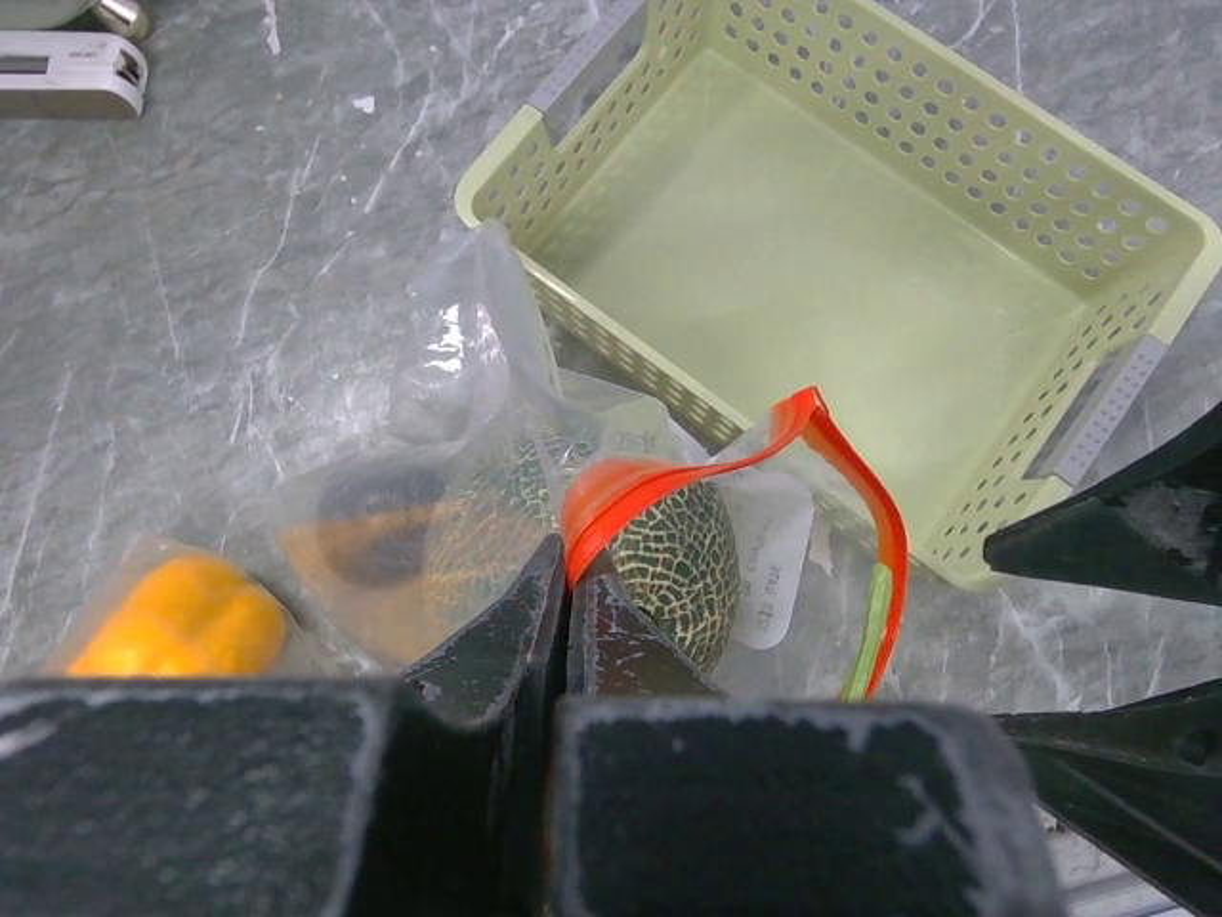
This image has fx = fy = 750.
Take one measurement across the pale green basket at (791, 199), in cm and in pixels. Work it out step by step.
Actual size ~ 29.4 cm
Edges: (559, 68), (1113, 428)
Size in the image = sqrt((1113 - 559)**2 + (428 - 68)**2) = 661 px
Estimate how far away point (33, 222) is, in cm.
42.3
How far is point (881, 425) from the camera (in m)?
0.400
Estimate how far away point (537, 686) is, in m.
0.078
